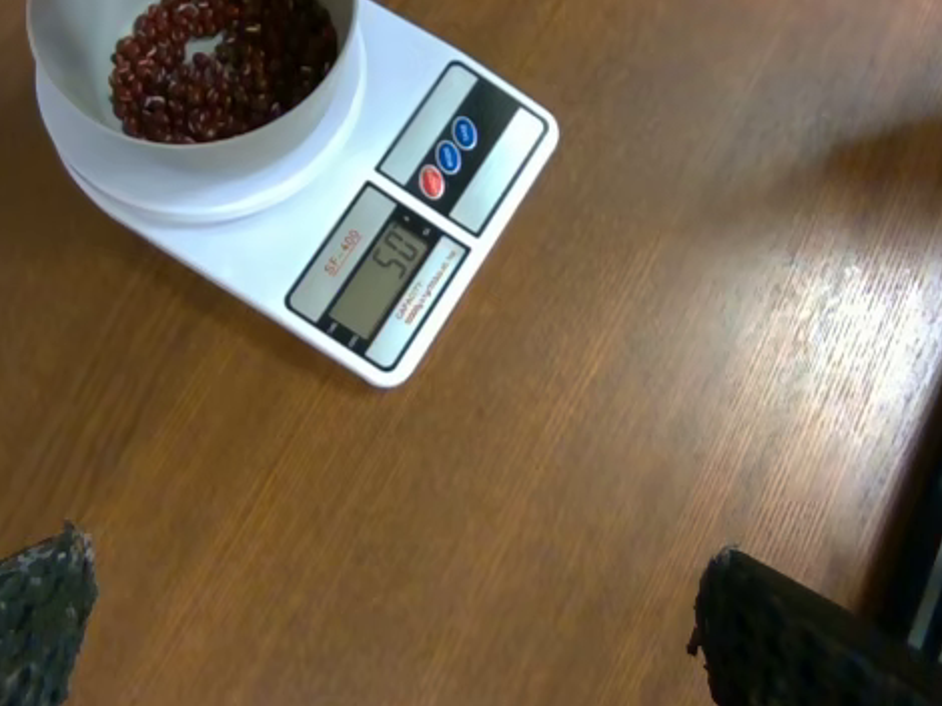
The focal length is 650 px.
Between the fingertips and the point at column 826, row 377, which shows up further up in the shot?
the point at column 826, row 377
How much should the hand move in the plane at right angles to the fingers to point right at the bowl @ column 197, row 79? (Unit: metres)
0.087 left, then 0.055 up
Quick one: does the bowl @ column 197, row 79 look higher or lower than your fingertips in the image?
higher
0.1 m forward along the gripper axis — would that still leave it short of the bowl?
yes
